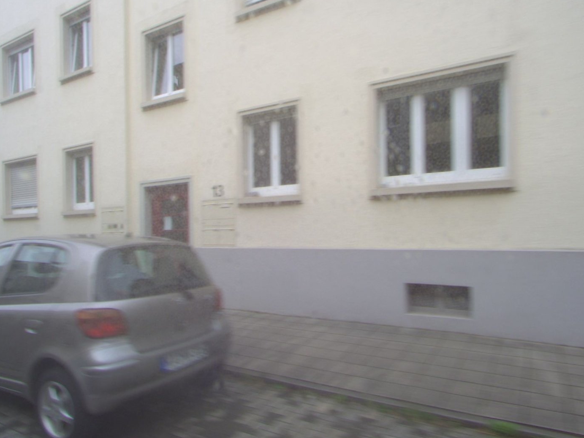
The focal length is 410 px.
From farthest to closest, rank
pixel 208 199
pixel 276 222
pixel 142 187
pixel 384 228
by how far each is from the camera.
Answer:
pixel 142 187 → pixel 208 199 → pixel 276 222 → pixel 384 228

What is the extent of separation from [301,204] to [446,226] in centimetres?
218

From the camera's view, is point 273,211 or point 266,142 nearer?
point 273,211

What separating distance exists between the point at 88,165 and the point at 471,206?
8425 mm

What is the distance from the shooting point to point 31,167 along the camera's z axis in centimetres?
1100

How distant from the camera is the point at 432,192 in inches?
216

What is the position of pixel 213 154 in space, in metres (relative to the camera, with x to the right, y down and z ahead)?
(-1.43, -1.12, 7.53)

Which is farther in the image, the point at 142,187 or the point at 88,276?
the point at 142,187

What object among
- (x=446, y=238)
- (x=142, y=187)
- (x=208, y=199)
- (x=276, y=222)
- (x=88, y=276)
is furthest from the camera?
(x=142, y=187)

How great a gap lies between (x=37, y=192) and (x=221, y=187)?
643 cm

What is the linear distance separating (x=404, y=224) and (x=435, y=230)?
0.42 metres

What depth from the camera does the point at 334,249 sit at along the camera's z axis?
6210 mm

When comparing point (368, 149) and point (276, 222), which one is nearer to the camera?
point (368, 149)

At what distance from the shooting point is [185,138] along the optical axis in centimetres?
808

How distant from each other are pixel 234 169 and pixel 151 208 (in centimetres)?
256

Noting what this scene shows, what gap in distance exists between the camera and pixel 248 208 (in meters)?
7.09

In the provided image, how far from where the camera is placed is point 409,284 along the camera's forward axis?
569 cm

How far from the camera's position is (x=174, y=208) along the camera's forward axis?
9900 mm

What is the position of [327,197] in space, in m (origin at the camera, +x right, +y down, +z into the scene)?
(0.53, -0.32, 6.35)

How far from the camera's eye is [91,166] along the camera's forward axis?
9721 mm

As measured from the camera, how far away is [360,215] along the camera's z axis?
239 inches

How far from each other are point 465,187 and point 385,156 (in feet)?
4.21

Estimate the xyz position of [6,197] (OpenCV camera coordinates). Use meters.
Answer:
(-7.95, -0.57, 11.37)
